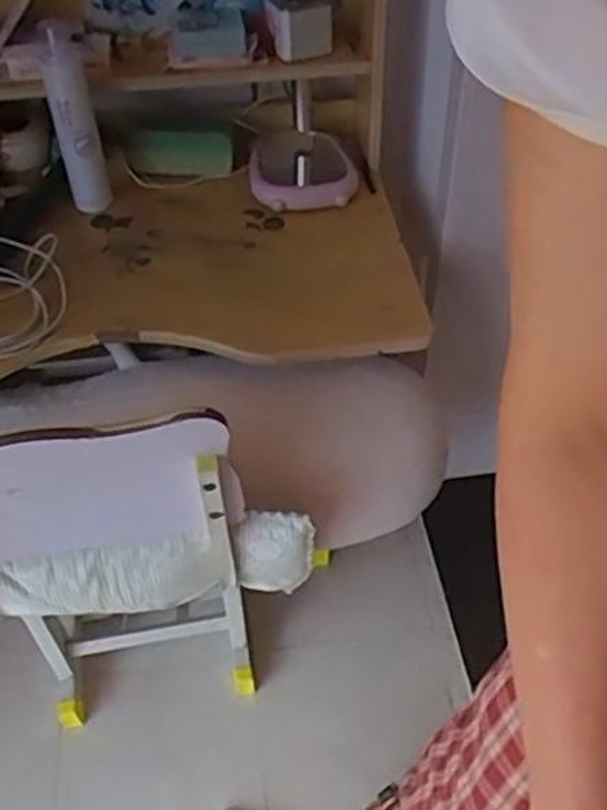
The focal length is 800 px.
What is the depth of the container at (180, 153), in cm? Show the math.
Edge pixels: (126, 151), (234, 154)
Physical span ≈ 15.4 cm
Span in pixels = sqrt((234 - 126)^2 + (154 - 151)^2) = 108 px
Depth = focal length * physical span / span in pixels = 800 * 15.4 / 108 = 114.1 cm
